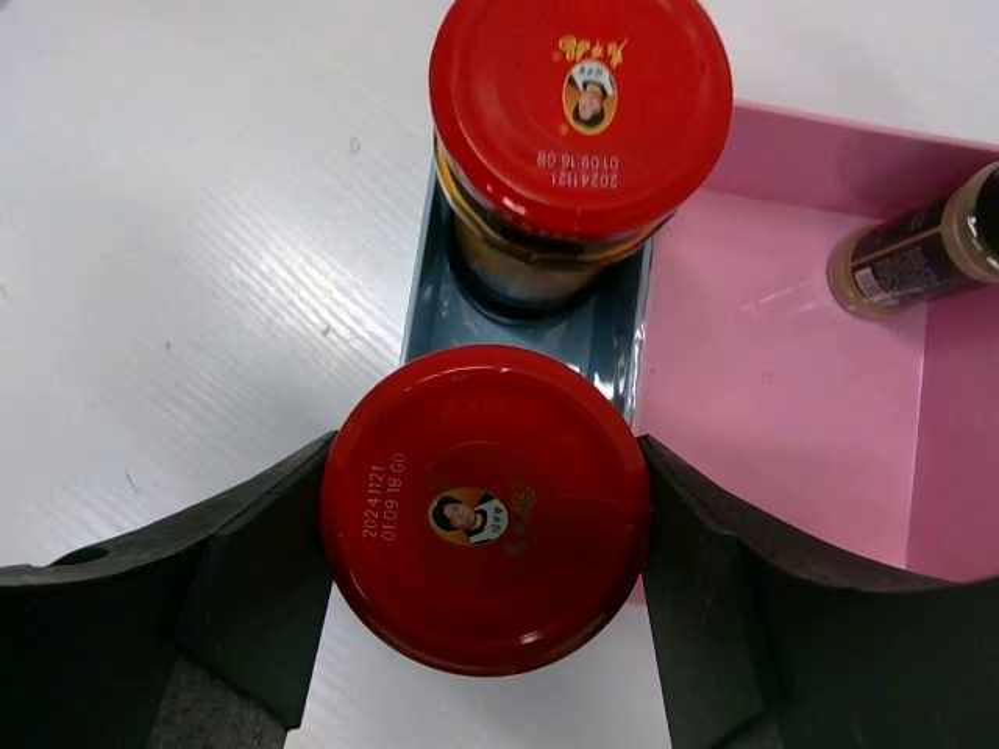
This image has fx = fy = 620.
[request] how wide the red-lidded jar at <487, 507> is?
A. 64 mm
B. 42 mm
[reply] A. 64 mm
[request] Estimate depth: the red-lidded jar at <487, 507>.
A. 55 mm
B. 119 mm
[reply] B. 119 mm
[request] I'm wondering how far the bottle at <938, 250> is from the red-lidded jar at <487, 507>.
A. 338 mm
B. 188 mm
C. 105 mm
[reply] B. 188 mm
